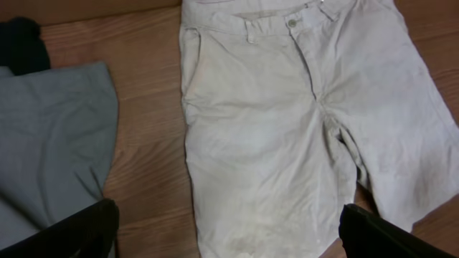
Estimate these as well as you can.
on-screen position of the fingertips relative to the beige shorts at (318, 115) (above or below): below
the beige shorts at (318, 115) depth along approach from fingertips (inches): 14.2
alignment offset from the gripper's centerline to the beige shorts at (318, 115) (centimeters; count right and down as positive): (17.4, 10.7)
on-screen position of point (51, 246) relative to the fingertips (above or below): below
